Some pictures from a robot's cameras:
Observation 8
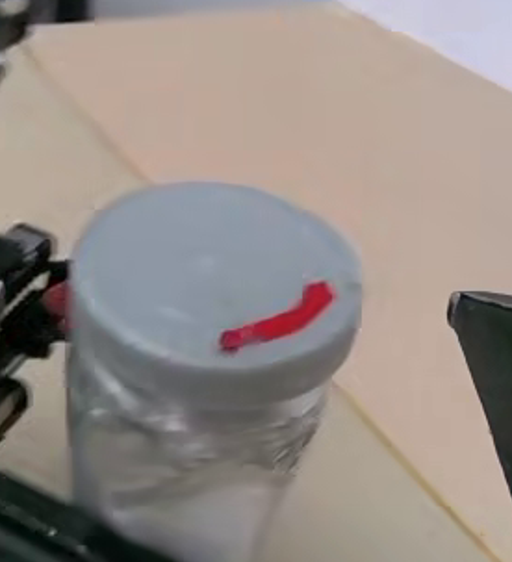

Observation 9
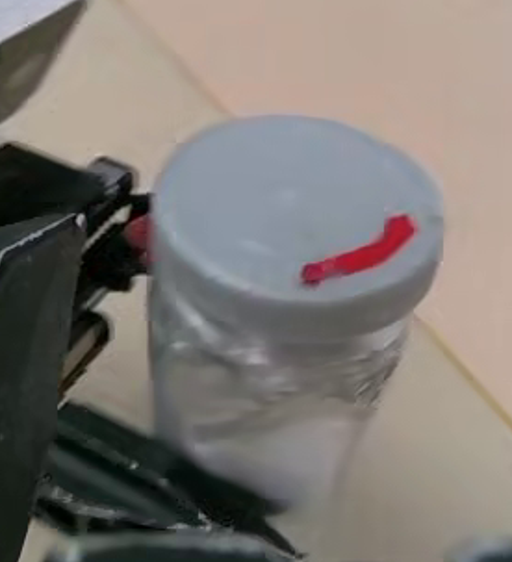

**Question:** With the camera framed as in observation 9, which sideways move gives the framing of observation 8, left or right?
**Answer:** right

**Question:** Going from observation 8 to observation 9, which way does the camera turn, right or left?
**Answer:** left

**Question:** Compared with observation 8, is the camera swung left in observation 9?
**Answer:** yes

